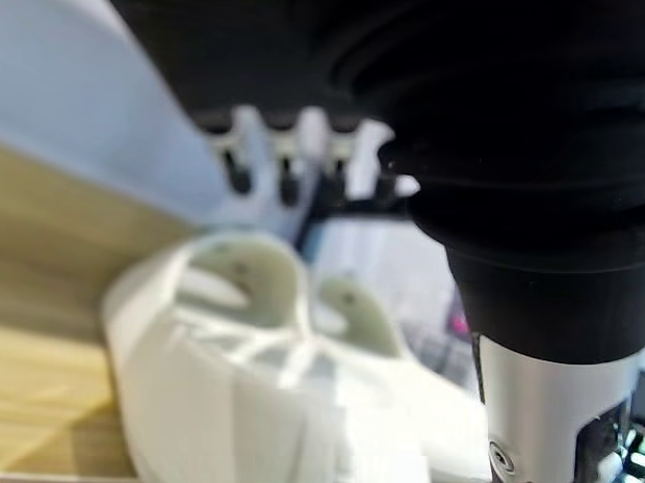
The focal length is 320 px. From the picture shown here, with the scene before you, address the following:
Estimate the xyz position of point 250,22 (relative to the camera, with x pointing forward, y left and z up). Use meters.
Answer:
(0.064, 0.014, 0.041)

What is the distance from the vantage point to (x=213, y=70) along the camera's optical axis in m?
0.08

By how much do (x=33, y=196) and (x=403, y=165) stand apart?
0.965 ft

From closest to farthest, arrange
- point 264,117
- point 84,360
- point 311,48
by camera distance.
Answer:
point 311,48 < point 264,117 < point 84,360

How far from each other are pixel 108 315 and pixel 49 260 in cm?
12.4

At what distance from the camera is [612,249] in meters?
0.06

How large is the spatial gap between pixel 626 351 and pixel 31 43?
0.41 m

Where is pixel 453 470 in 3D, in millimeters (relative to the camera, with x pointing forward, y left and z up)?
(126, -52, -92)

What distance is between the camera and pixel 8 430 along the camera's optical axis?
0.10 meters

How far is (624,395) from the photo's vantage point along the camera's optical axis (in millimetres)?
79

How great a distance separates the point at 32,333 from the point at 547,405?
210 mm

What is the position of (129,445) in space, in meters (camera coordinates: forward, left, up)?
(0.111, 0.067, -0.071)

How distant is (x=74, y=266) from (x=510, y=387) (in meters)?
0.30

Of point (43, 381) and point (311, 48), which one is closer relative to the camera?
point (311, 48)

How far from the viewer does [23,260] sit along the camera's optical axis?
241 mm

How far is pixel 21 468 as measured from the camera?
0.09 m

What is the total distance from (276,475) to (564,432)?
0.08m

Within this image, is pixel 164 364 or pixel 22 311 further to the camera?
pixel 22 311

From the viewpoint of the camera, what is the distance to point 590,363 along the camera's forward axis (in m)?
0.07

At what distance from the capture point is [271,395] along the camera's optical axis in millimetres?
94

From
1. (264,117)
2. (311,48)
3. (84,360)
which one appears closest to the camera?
(311,48)

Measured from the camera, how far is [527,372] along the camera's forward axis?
0.271 feet
